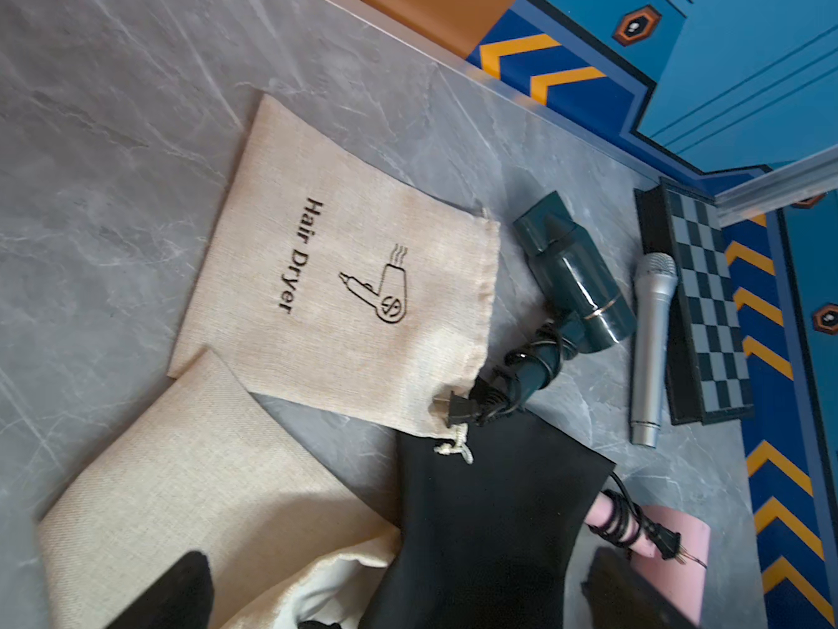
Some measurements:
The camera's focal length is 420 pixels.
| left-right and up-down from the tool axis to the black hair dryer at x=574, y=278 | Right 6.9 inches; down 2.2 inches. |
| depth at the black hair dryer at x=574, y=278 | 16.7 inches. |
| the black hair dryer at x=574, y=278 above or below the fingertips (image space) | Above. |
